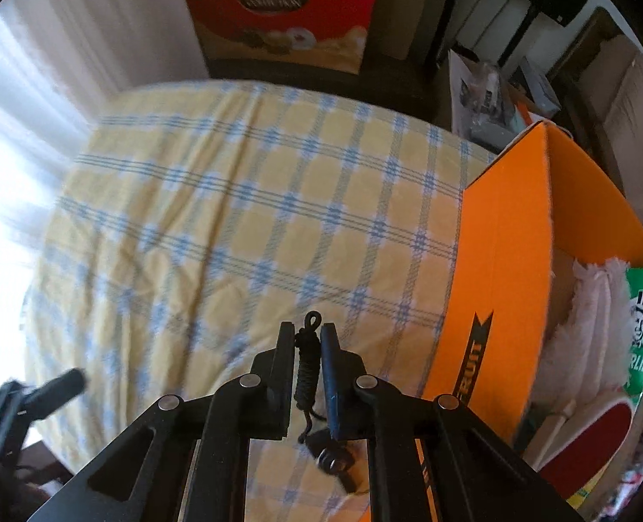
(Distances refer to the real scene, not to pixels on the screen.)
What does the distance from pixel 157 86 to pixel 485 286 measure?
30.3 centimetres

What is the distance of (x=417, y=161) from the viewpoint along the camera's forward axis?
17.2cm

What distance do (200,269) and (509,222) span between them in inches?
6.74

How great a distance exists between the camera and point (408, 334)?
0.148 meters

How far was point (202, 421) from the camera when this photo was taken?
0.212 ft

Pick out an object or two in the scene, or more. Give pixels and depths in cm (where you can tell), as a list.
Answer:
- orange box [507,276]: 9.8 cm
- black braided cord [306,371]
- yellow-and-blue checked cloth [248,232]: 15.4 cm
- metal clasp [334,461]: 12.3 cm
- green packet [641,319]
- white plush [589,319]

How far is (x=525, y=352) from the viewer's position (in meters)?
0.070

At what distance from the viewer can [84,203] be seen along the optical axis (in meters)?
0.150

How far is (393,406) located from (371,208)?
0.396 ft

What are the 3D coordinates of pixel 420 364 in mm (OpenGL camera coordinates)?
(60, -62, -145)

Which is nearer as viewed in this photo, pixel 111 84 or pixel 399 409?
pixel 399 409

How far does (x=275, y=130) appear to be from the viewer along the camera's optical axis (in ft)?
0.555

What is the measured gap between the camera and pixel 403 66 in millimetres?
427

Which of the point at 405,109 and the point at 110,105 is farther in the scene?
the point at 405,109

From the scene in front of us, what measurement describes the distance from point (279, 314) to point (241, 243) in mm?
48

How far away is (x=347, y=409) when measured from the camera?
0.239 ft

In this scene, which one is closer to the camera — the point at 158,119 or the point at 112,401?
the point at 112,401

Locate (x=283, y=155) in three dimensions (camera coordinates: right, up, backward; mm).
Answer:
(-25, 70, -166)
